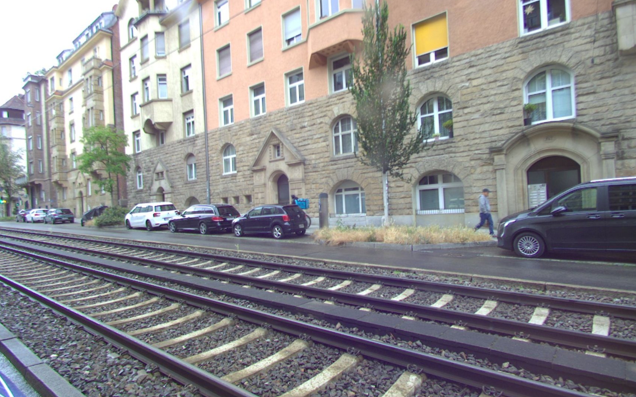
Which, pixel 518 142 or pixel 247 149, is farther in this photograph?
pixel 247 149

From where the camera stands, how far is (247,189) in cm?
2337

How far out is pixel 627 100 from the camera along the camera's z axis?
479 inches

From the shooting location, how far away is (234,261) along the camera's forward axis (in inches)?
381

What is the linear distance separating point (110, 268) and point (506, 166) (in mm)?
13518

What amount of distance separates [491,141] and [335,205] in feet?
26.6

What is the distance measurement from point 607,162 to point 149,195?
99.2ft

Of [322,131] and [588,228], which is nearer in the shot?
[588,228]

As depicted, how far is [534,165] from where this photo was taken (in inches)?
559

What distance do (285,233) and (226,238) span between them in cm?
346

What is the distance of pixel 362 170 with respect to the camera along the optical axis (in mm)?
18151

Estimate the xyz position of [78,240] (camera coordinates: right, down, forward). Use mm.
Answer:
(-11246, 1936, 16842)

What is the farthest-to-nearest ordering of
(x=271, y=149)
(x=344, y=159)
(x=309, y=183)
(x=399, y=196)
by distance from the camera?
(x=271, y=149), (x=309, y=183), (x=344, y=159), (x=399, y=196)

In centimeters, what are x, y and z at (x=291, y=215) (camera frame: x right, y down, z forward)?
(-110, 72, 1550)

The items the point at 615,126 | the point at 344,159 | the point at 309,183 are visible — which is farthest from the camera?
the point at 309,183

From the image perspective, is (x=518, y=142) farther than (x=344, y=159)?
No

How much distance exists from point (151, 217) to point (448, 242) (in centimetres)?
1696

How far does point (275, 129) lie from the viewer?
21.7 meters

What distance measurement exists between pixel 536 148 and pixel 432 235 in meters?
5.46

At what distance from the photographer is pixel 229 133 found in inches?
963

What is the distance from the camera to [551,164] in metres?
13.9

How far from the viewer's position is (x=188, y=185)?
90.3ft

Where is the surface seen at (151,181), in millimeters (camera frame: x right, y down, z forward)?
(-13920, -1356, 30429)
